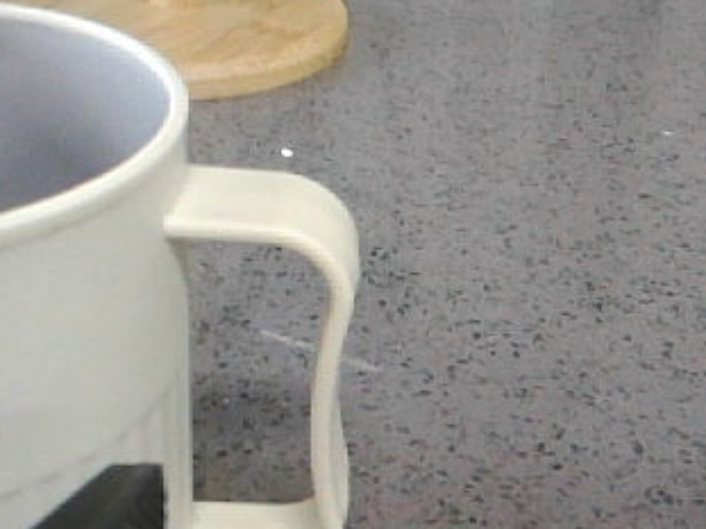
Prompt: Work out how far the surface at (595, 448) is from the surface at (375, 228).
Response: 10.7 centimeters

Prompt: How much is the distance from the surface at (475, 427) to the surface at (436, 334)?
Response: 3.7 centimeters

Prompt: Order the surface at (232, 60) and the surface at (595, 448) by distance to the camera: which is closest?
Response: the surface at (595, 448)

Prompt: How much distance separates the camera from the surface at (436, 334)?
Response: 28.6 centimeters

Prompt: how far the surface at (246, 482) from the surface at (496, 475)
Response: 5.4 centimeters

